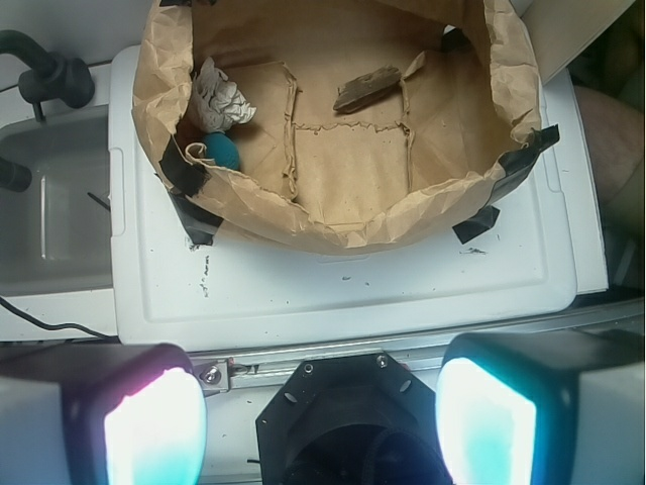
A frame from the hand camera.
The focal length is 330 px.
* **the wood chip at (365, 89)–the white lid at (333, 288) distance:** 17.8 cm.
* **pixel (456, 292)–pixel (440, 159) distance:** 11.9 cm.
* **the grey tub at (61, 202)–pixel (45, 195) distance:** 2.0 cm.
